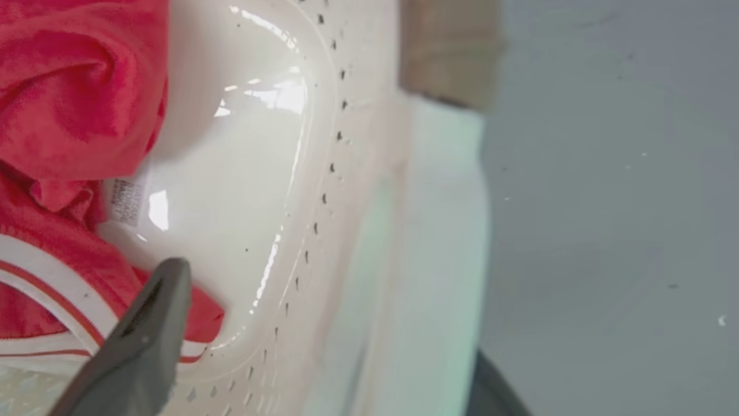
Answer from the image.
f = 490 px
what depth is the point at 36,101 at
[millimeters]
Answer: 166
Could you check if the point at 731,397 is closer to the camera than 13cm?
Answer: no
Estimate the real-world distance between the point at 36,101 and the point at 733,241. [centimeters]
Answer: 28
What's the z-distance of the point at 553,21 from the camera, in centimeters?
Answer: 21
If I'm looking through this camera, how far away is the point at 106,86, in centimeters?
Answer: 18
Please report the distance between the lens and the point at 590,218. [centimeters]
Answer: 23
